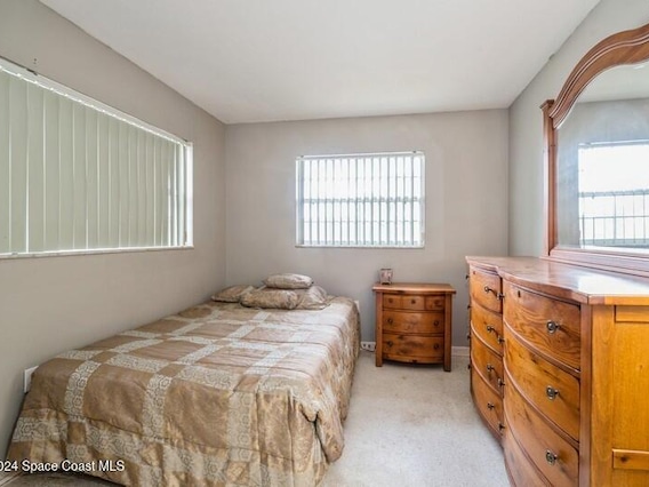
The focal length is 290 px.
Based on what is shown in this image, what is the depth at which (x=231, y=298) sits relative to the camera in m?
3.09

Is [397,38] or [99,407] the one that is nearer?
[99,407]

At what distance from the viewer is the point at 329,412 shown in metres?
1.44

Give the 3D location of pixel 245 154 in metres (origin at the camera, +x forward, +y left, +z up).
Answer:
(3.55, 0.93, 1.05)

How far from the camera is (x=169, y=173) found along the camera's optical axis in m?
2.81

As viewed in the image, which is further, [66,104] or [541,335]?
[66,104]

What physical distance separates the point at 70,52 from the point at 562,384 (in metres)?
3.04

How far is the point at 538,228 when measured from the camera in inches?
88.4

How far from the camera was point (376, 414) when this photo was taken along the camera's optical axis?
2076 millimetres

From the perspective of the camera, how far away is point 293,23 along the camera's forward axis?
5.93ft

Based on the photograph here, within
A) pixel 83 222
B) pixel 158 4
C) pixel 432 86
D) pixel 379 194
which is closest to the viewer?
pixel 158 4

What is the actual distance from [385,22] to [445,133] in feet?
5.23

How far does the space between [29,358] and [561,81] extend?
3.70 meters

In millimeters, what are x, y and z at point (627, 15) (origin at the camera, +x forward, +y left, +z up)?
(1352, -1477, 1108)

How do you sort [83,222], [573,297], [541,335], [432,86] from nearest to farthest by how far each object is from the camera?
1. [573,297]
2. [541,335]
3. [83,222]
4. [432,86]

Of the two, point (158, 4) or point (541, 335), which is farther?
point (158, 4)

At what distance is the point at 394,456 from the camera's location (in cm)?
167

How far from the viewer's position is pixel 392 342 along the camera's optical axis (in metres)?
2.80

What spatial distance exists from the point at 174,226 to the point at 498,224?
323 cm

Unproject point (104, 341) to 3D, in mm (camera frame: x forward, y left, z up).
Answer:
(2022, 1437, -642)

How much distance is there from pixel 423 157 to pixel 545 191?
52.6 inches

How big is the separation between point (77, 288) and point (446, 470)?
2.46m

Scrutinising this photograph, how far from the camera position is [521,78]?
2354 mm
